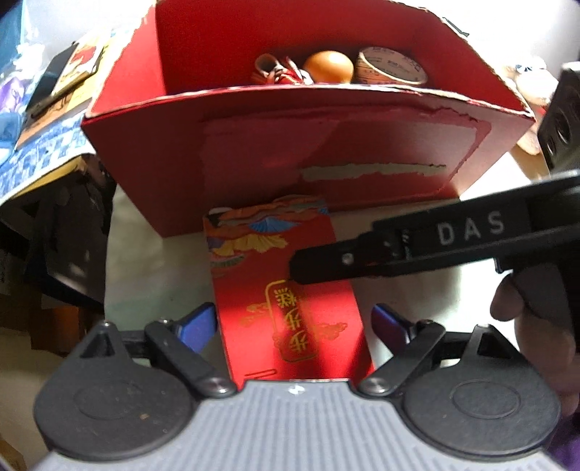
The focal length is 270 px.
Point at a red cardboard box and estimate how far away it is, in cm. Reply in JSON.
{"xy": [282, 329], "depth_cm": 13.9}
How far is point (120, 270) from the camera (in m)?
0.184
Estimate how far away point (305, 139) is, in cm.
13.7
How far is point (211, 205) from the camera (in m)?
0.173
